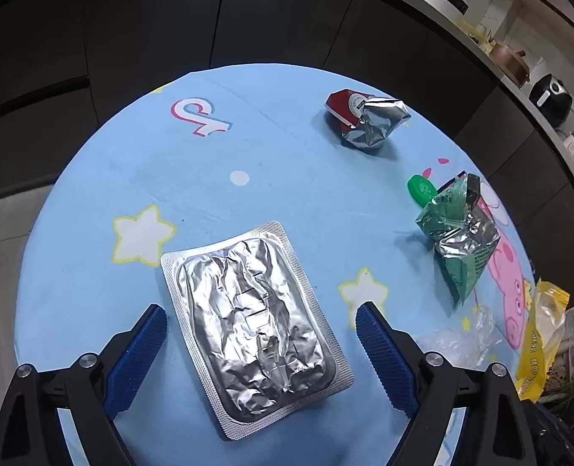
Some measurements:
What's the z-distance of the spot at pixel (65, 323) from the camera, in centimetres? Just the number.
9
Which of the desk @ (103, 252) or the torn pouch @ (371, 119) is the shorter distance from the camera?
desk
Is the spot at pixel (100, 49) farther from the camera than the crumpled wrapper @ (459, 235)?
Yes
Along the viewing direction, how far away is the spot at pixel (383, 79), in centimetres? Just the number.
77
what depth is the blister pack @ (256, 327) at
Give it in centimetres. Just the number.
11
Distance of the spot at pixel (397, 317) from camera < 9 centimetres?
No
